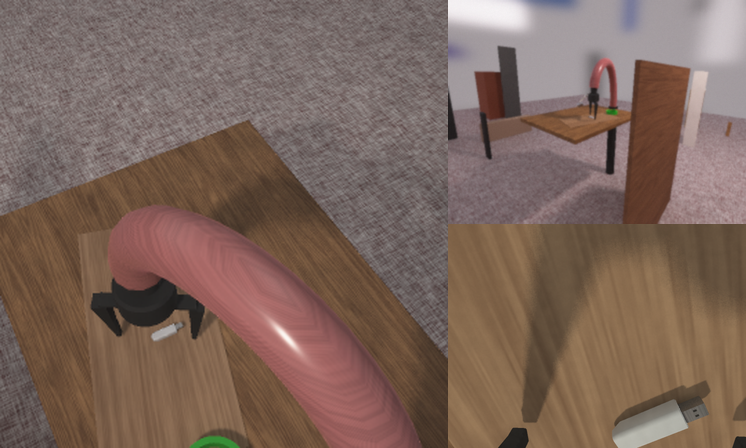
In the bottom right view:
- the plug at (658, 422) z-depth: 4 inches
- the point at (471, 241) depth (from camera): 3 inches
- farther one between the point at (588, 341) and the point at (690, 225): the point at (588, 341)
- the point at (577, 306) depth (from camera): 4 inches
